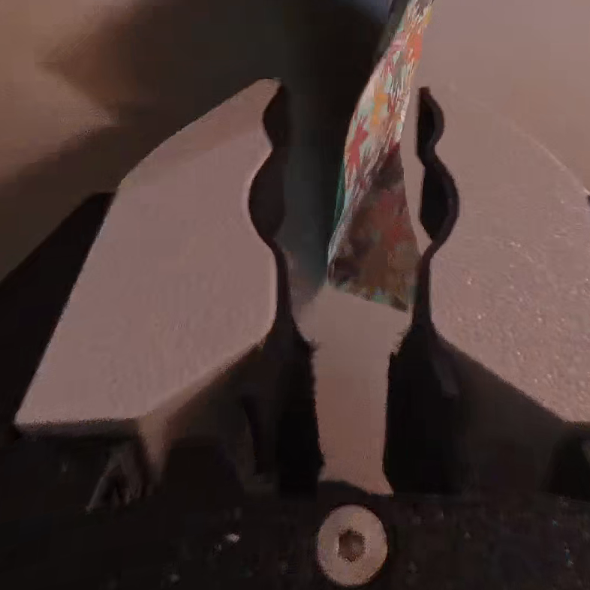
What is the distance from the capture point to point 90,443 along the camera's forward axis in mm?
71

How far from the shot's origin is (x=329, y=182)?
0.600ft

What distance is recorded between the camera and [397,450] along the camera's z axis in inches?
8.88

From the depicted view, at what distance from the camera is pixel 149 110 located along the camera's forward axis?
13.4cm

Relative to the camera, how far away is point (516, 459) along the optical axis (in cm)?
6.4

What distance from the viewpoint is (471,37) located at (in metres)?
0.238

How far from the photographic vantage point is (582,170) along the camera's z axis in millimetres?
356

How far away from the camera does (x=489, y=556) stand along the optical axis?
0.183 ft

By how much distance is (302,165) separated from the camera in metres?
0.174
